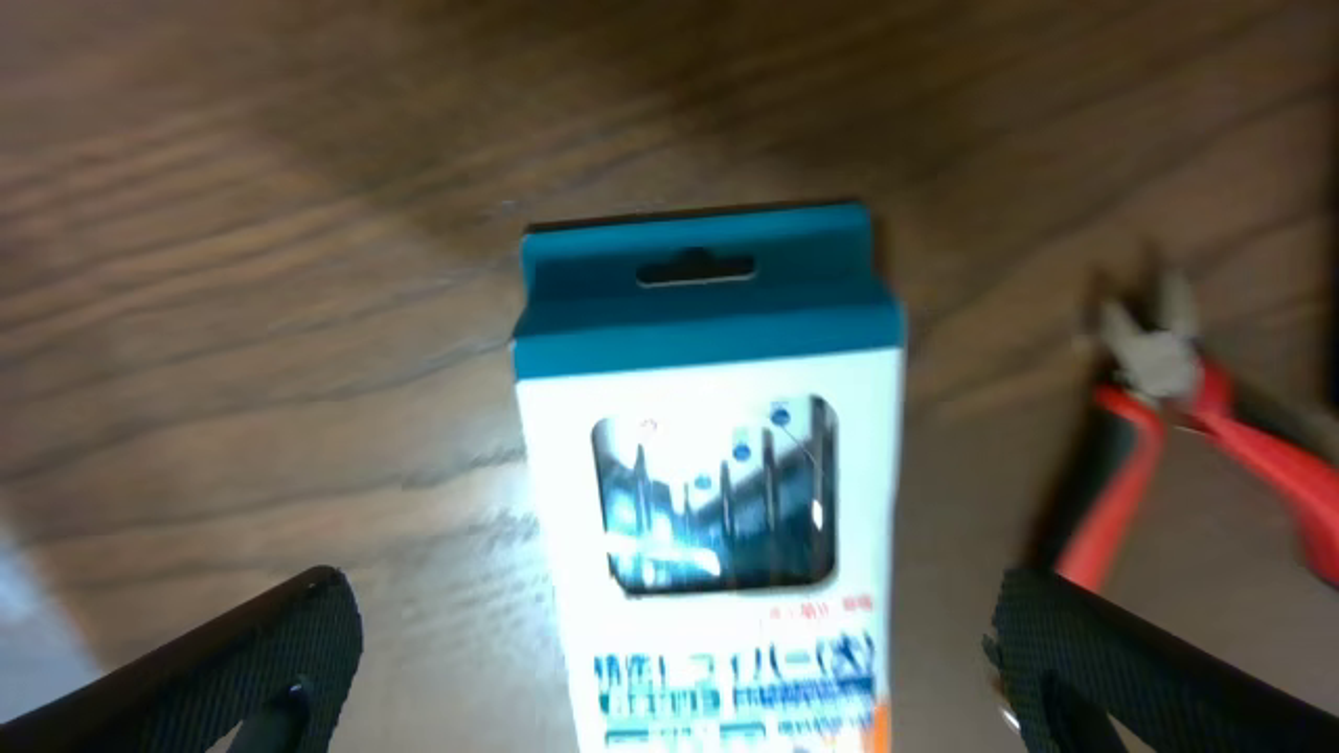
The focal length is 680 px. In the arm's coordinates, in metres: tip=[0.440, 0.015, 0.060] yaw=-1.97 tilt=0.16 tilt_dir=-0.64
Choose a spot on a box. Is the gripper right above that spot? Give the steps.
Box: at (708, 344)
Going straight down, the gripper lands at: (655, 480)
Error right in the image ~ 0.010 m
Error up in the image ~ 0.030 m
Image right, in the arm's axes = (cos(yaw), sin(yaw)) = (cos(-1.97), sin(-1.97)) = (-0.389, -0.921)
Image up, in the arm's axes = (-sin(yaw), cos(yaw)) = (0.921, -0.389)
Move = error right * image right + error up * image up = 0.010 * (-0.389, -0.921) + 0.030 * (0.921, -0.389) = (0.024, -0.021) m
New position = tip + move = (0.440, 0.015) + (0.024, -0.021) = (0.464, -0.006) m
Length of the move = sqrt(0.024**2 + (-0.021)**2) = 0.032 m
Lined up (within 0.02 m)? 0.032 >= 0.02, so no
